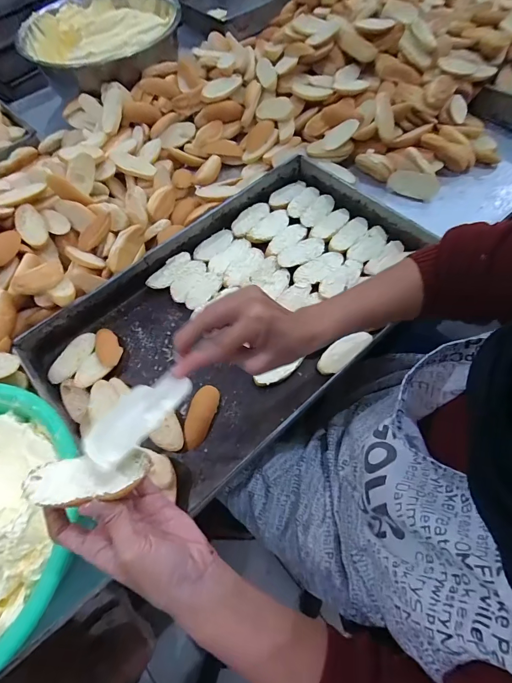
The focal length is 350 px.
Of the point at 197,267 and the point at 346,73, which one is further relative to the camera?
the point at 346,73

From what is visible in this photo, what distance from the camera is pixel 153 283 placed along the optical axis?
60.1cm

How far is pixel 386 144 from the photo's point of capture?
2.314 feet

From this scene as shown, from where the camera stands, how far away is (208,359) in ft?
0.997

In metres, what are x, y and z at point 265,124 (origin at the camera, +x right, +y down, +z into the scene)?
(0.021, -0.458, 0.737)

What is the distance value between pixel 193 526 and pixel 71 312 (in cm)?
39.2

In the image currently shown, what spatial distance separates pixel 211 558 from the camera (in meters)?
0.292

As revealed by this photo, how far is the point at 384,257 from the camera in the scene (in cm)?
59.6

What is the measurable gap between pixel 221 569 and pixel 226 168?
713mm

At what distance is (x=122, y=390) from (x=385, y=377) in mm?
403

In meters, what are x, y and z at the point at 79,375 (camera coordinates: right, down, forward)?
(-0.262, 0.051, 0.518)

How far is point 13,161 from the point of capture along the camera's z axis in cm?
74.2

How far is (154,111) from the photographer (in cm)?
74.6

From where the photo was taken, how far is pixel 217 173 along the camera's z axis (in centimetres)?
73.1

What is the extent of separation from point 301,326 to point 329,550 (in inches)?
11.28

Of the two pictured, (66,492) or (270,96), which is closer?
(66,492)

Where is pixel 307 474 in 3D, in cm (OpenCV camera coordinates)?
(7.2, 18.5, 48.4)

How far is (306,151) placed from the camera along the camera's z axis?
2.320 ft

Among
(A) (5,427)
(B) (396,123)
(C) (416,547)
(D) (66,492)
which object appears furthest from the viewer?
(B) (396,123)

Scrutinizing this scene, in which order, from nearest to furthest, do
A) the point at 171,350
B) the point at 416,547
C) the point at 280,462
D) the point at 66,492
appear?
the point at 416,547
the point at 66,492
the point at 280,462
the point at 171,350

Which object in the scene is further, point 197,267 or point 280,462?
point 197,267

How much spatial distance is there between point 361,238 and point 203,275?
284 mm

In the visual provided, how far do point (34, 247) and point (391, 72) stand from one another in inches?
30.44
